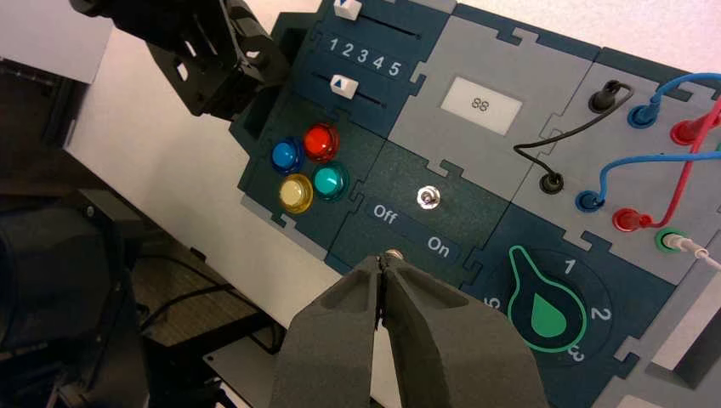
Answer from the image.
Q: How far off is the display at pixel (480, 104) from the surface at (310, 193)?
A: 5.6 in
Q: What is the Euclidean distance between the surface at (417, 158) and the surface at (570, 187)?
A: 3.9 in
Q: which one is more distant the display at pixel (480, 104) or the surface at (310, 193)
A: the surface at (310, 193)
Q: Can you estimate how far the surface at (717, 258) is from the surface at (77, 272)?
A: 18.6 in
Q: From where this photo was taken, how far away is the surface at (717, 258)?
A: 7.7 in
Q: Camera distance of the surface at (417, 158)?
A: 10.3 in
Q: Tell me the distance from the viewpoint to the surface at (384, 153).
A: 10.7 in
